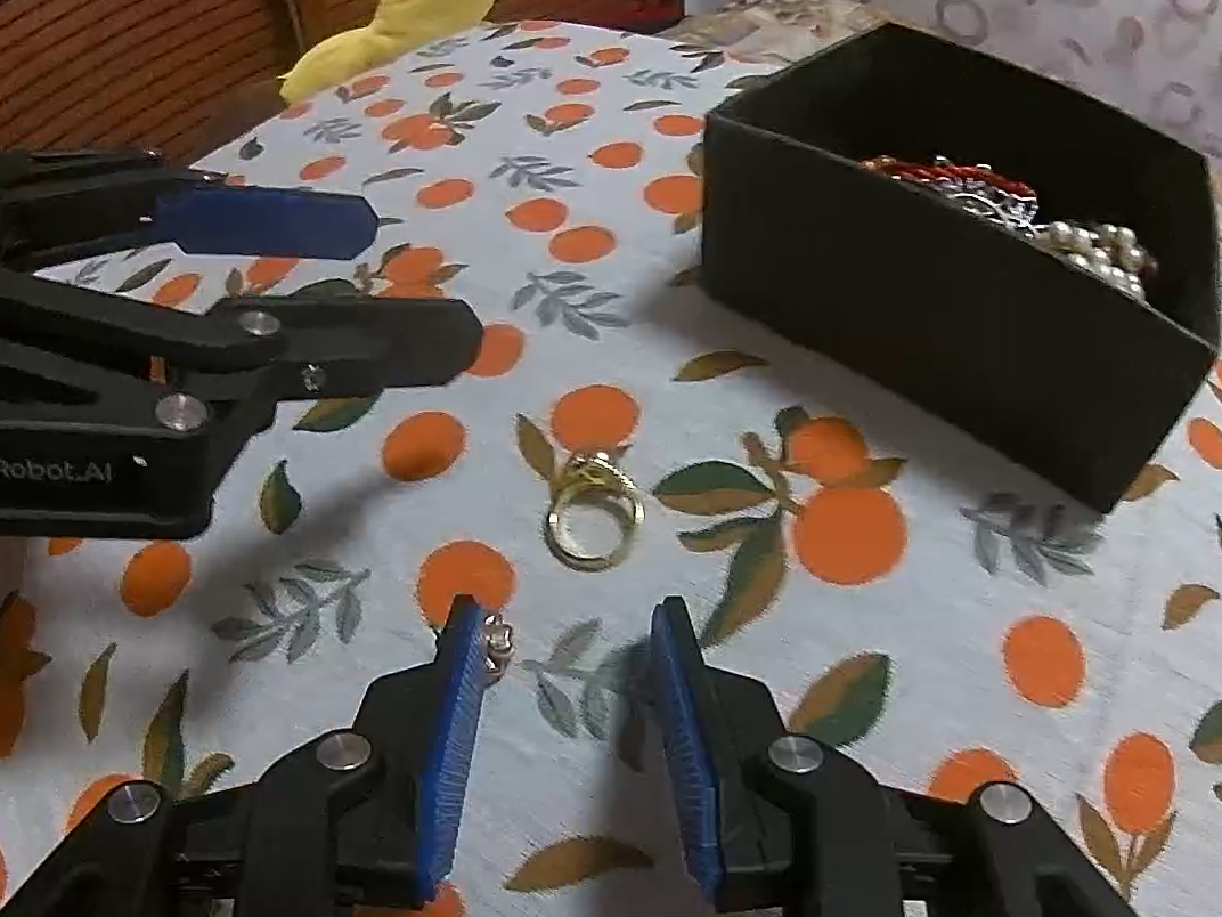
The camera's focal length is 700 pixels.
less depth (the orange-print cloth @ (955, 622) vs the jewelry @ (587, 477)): orange-print cloth
